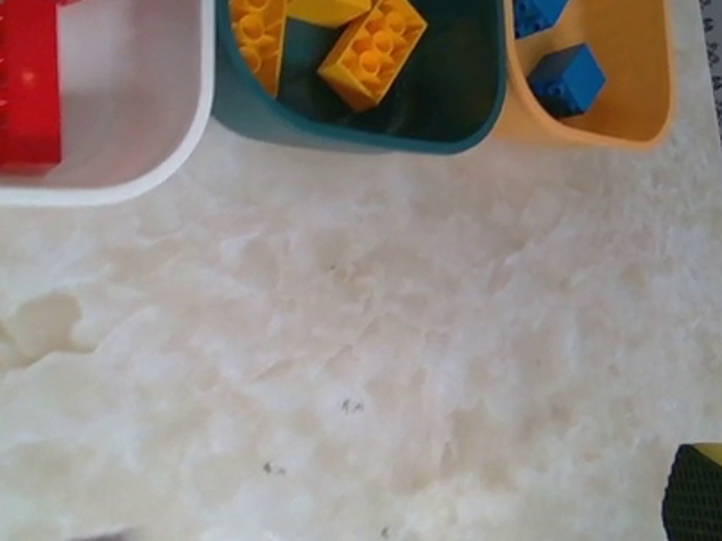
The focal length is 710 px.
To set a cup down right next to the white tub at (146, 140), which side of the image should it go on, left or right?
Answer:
left
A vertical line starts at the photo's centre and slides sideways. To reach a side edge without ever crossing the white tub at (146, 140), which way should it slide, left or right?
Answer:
right
